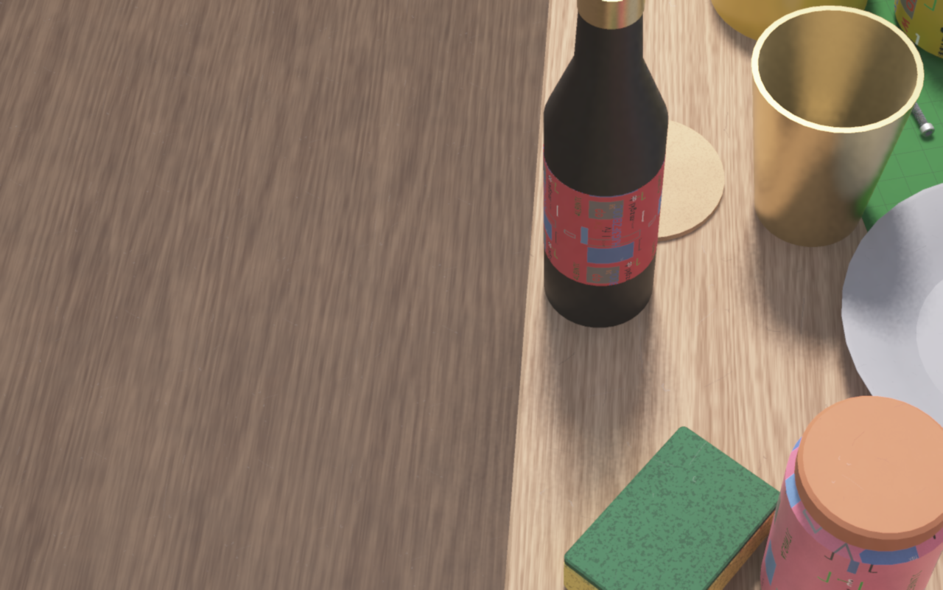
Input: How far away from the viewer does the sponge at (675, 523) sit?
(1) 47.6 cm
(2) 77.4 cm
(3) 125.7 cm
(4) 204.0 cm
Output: 2
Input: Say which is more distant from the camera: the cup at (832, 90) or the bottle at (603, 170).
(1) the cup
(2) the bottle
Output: 1
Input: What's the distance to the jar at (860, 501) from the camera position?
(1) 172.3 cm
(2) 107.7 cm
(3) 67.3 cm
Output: 3
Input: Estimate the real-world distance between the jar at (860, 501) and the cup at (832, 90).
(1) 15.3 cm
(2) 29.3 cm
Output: 2
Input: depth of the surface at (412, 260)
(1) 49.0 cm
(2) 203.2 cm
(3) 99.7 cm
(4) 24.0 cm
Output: 2
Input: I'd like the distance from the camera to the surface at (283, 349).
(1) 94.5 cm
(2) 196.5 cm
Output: 2
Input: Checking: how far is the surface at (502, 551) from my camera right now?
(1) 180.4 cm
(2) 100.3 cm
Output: 1
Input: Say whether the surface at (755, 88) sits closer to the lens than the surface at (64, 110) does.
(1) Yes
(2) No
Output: 1
